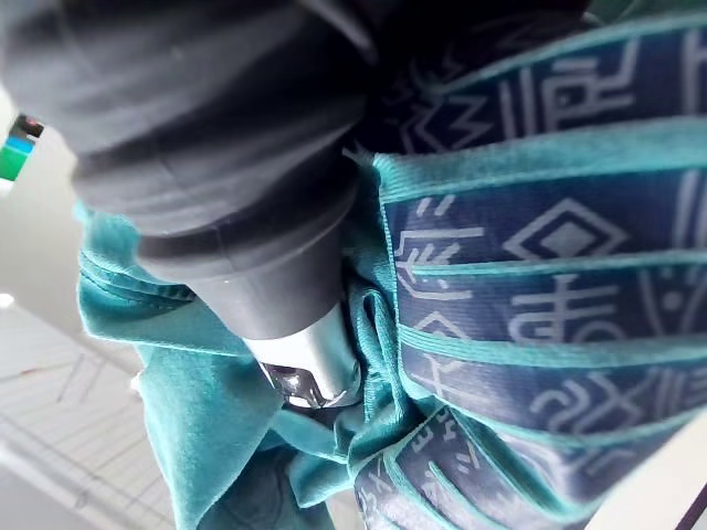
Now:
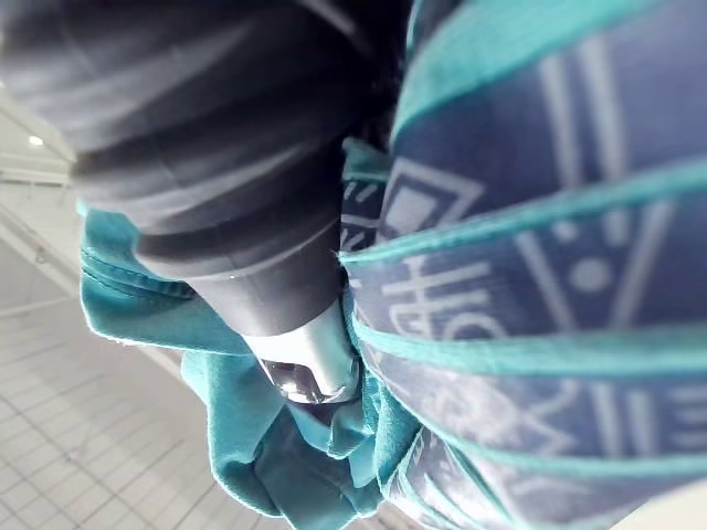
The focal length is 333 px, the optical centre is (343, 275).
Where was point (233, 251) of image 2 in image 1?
moved
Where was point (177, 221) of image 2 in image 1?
moved
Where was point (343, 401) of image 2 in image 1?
on the gripper
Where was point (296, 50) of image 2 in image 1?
on the gripper
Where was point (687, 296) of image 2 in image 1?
out of view
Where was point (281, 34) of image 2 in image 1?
on the gripper
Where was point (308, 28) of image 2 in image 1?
on the gripper
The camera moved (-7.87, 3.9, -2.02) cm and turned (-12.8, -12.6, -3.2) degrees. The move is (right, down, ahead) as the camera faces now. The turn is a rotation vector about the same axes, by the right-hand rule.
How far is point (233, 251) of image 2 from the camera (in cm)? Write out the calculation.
Same point in image 1: it moved, so can't triangulate
Depth ≈ 5.8 cm
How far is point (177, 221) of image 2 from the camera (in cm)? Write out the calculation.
Same point in image 1: it moved, so can't triangulate
Depth ≈ 5.7 cm
